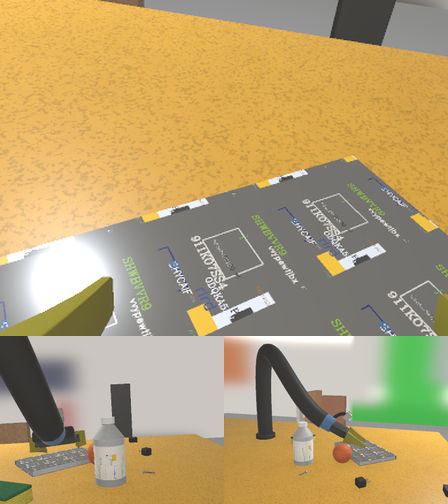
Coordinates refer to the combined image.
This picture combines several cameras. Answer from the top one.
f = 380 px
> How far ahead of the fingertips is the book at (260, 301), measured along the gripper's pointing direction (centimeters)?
2.2 cm
